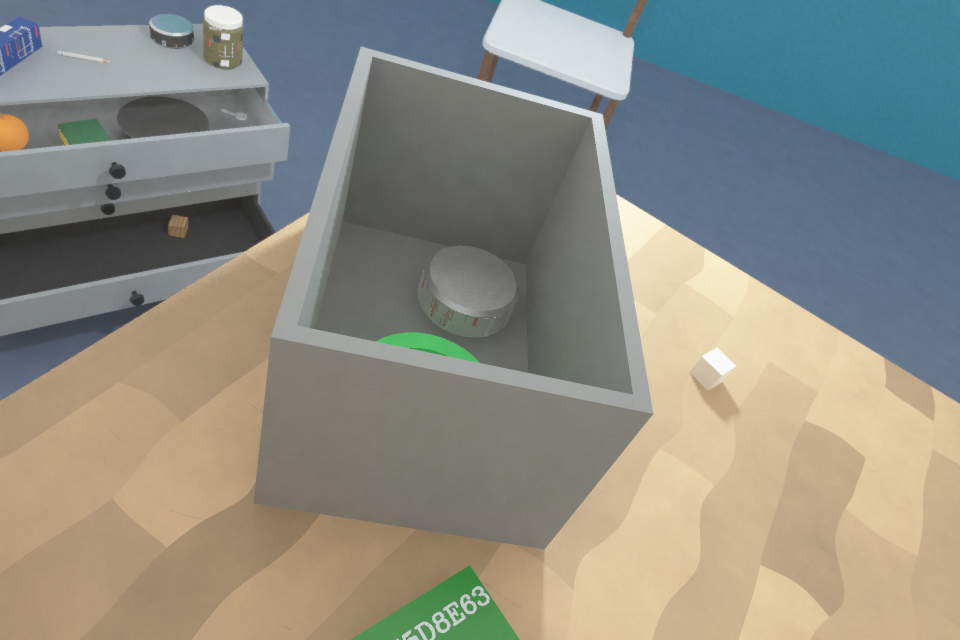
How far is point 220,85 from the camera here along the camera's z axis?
4.726 feet

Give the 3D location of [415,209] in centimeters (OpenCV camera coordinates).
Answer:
(-5.9, -10.1, 64.5)

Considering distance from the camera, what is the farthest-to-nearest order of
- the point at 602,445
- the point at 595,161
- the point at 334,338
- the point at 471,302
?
the point at 471,302 > the point at 595,161 > the point at 602,445 > the point at 334,338

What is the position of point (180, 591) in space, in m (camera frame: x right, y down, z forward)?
(-0.174, 0.158, 0.412)

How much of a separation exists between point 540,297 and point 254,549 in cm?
30.3

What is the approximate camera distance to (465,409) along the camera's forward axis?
1.238 feet

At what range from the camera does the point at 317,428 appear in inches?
15.52

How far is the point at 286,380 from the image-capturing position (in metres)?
0.36

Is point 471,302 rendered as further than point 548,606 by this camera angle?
Yes

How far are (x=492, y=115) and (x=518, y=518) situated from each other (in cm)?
31.6

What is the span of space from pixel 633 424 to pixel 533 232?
1.023ft

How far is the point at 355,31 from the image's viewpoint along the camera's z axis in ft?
8.98

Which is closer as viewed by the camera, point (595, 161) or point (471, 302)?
point (595, 161)

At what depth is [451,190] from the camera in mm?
628

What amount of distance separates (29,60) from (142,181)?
0.934ft

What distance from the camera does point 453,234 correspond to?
0.67m

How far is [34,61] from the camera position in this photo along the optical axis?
4.356 ft
